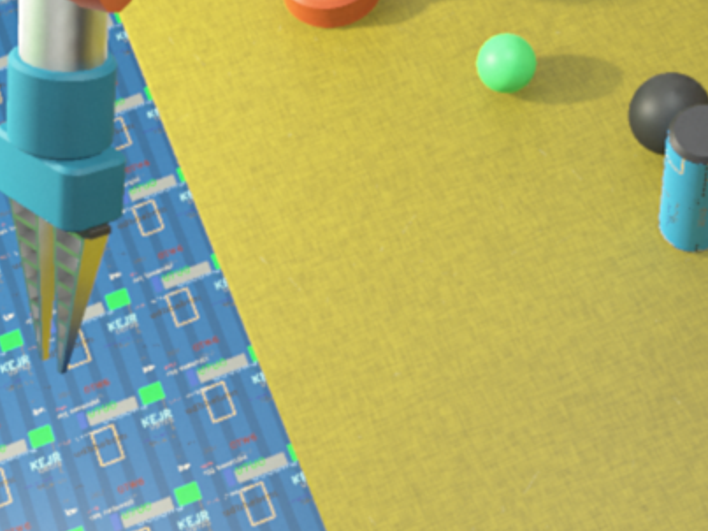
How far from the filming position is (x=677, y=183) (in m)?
1.27

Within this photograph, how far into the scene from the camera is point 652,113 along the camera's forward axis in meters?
1.35

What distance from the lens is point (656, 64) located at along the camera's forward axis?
1440mm

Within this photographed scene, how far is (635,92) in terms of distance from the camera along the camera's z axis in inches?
54.04

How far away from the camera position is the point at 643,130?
1.36 meters

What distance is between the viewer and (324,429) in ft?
4.28

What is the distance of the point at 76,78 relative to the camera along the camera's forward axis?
101.0 centimetres

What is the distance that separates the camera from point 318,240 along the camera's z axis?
139.0cm
